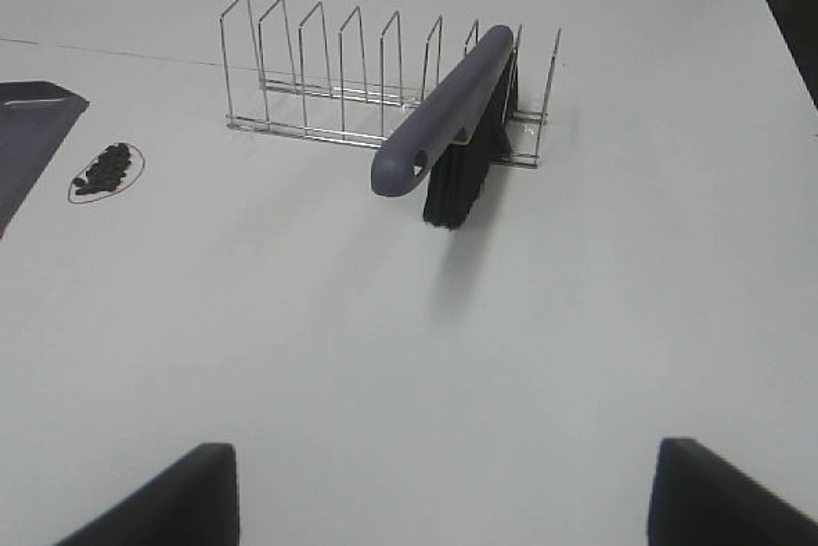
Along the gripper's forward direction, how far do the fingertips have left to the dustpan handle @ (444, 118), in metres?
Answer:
Still 0.365 m.
